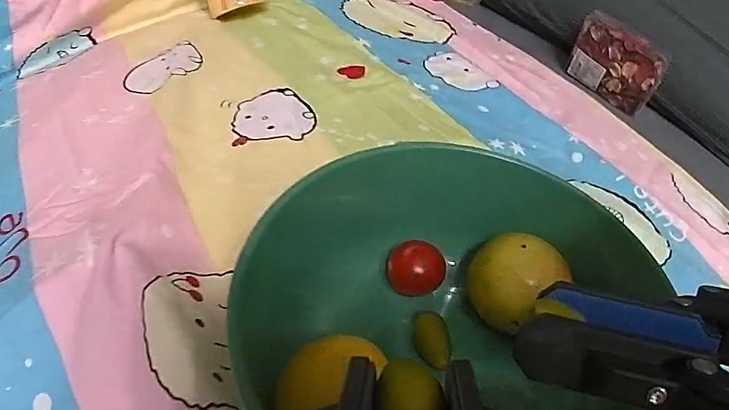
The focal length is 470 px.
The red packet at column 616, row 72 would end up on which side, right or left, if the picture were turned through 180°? Left
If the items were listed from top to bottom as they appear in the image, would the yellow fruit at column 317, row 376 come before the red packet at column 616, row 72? No
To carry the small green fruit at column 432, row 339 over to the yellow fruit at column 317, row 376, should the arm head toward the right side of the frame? No
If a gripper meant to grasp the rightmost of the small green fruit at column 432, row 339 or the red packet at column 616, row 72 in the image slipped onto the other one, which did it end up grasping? The small green fruit
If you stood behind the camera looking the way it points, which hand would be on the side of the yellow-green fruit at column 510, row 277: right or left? Right
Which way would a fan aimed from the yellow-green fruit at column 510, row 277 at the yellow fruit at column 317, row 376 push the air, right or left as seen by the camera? Left
